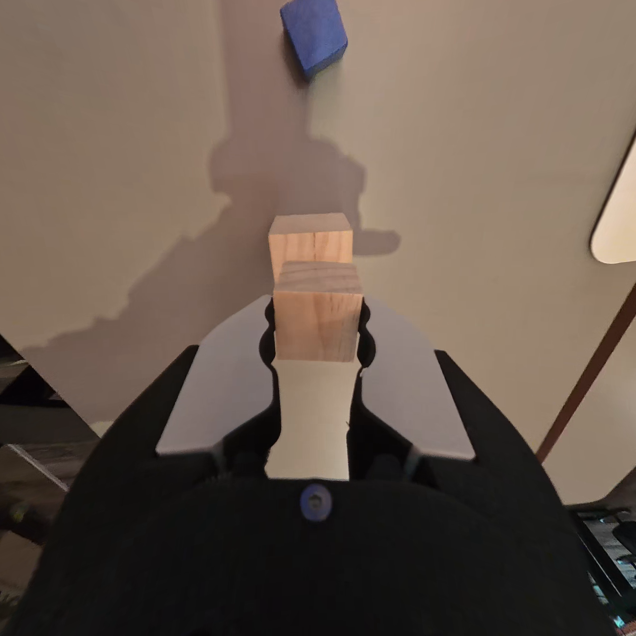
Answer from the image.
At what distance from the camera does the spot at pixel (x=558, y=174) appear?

About 0.191 meters from the camera.

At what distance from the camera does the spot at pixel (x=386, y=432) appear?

About 0.066 meters from the camera.

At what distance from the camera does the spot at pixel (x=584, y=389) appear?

About 0.318 meters from the camera.

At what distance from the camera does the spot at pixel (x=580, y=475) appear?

About 0.433 meters from the camera.

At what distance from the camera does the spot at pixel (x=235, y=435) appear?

About 0.064 meters from the camera.

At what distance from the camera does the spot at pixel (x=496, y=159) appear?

About 0.184 meters from the camera.

